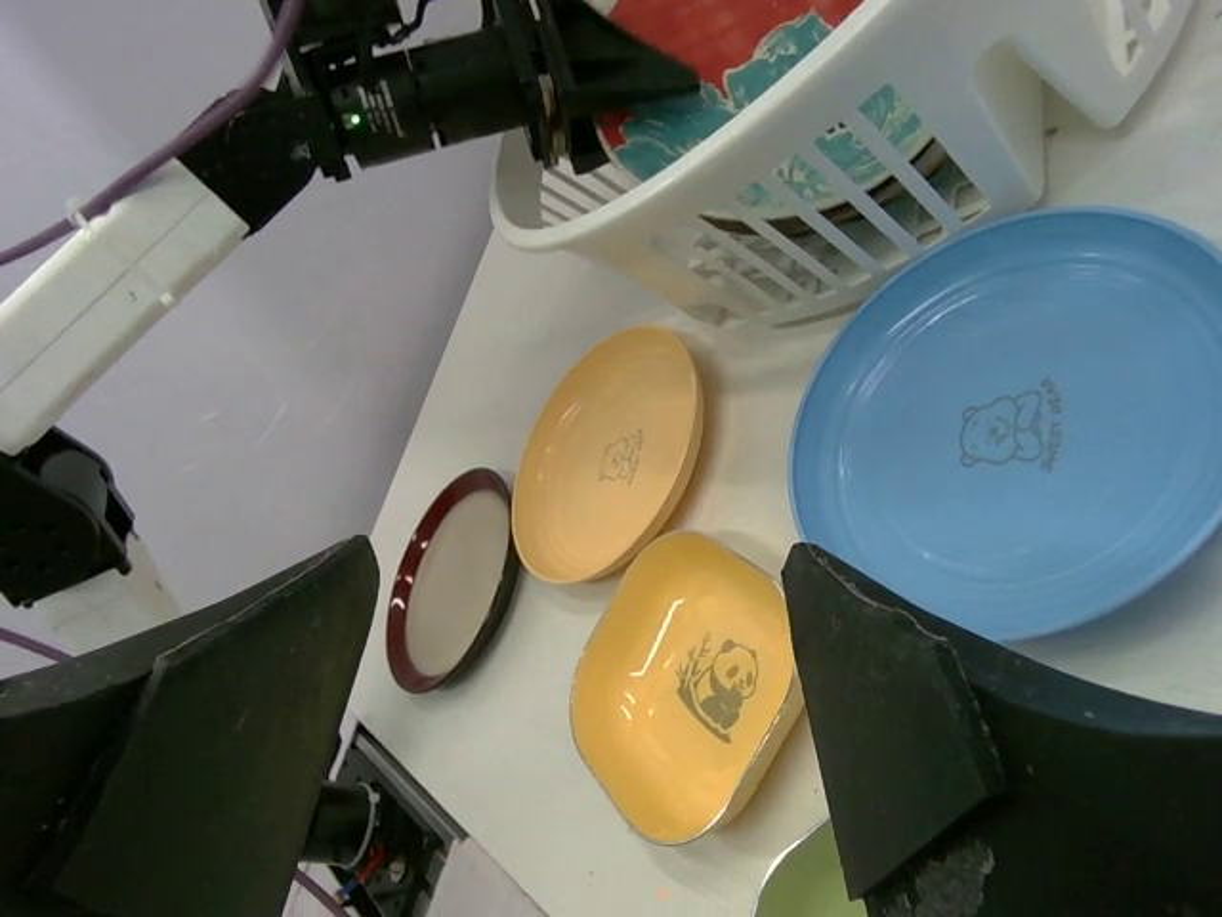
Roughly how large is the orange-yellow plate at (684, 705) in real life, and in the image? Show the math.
True span ≈ 14.3 cm
Opposite edges: (616, 807), (756, 568)
Span in pixels = √((756 − 616)² + (807 − 568)²) = 277 px
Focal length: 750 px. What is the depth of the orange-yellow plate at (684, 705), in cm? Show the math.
Depth = focal length × true span ÷ span in pixels = 750 × 14.3 ÷ 277 = 38.7 cm
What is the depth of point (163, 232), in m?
0.392
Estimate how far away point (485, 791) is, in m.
0.535
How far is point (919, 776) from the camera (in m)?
0.085
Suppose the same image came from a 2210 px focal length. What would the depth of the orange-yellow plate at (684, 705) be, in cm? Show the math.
Depth = focal length × true span ÷ span in pixels = 2210 × 14.3 ÷ 277 = 114.1 cm
